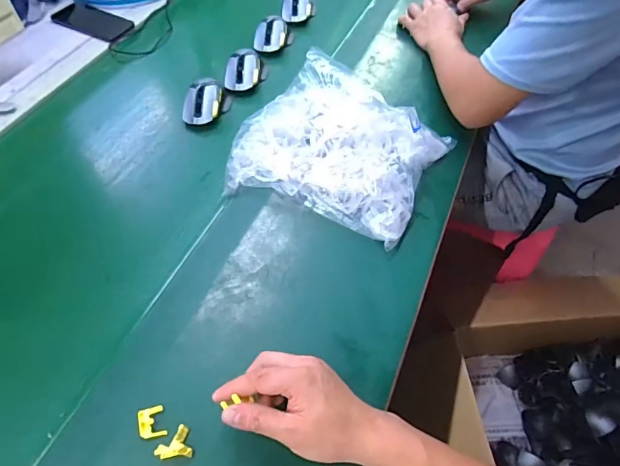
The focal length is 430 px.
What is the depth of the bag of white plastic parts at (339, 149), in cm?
67.4
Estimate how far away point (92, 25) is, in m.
0.885
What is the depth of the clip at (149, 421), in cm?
44.6
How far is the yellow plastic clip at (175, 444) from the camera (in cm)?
43.5
